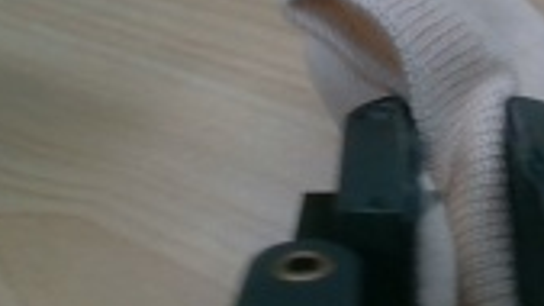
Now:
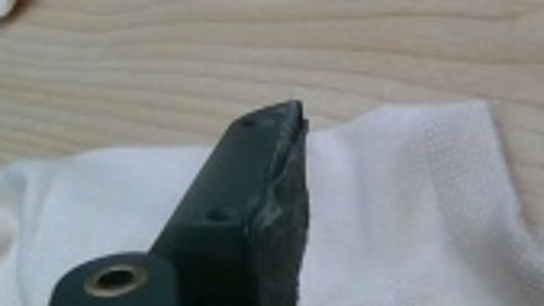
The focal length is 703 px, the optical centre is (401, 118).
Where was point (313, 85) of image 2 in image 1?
hidden
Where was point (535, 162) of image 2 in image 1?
out of view
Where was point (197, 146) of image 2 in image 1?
hidden
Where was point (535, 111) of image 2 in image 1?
out of view
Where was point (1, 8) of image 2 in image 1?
out of view
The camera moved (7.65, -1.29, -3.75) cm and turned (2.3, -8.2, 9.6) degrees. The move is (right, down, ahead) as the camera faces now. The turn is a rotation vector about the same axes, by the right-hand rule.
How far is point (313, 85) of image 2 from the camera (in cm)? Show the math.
Same point in image 1: hidden, so can't triangulate
Depth by eye ≈ 20.2 cm
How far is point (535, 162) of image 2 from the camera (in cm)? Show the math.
Same point in image 1: out of view, so can't triangulate
Depth by eye ≈ 16.0 cm
